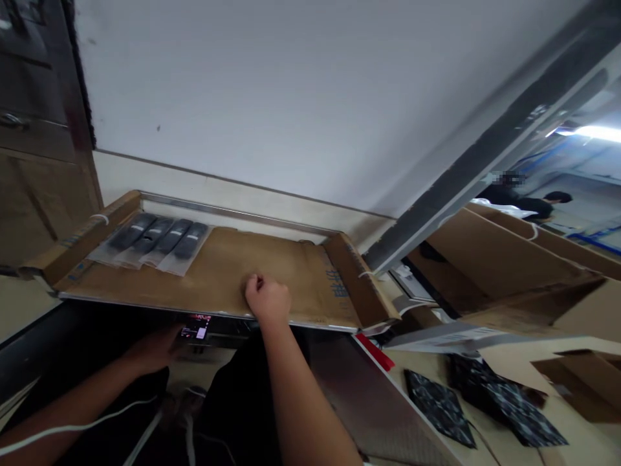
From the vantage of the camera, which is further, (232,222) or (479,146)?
(232,222)

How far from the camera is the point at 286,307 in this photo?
0.402 m

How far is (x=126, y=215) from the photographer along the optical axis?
38.5 centimetres

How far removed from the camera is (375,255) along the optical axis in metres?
0.612

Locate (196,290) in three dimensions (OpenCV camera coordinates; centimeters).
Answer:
(-22.9, 15.7, 37.2)

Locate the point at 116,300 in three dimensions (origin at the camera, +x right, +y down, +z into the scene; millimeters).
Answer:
(-334, 159, 278)

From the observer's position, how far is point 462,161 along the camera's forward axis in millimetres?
506

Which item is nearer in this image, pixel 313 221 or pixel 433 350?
pixel 313 221

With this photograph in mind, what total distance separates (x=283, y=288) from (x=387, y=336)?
1.075 meters

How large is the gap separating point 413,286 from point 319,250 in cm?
27.9

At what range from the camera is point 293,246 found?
25.95 inches

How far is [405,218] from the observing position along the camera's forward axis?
1.865 ft

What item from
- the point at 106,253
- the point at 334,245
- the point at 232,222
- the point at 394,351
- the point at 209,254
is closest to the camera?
the point at 106,253

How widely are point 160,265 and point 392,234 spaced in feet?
1.814

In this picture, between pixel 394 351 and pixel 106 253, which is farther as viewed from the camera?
pixel 394 351

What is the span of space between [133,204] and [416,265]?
0.851m

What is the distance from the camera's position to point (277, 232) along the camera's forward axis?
67.4cm

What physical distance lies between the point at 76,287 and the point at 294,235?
57.2cm

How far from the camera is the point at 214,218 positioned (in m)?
0.577

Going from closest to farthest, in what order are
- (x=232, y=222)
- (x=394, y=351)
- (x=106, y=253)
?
(x=106, y=253) → (x=232, y=222) → (x=394, y=351)

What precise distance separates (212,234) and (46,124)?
474 mm

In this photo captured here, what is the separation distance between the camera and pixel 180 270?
1.250ft

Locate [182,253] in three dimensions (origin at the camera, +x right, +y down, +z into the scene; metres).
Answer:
(-0.290, 0.063, 0.411)
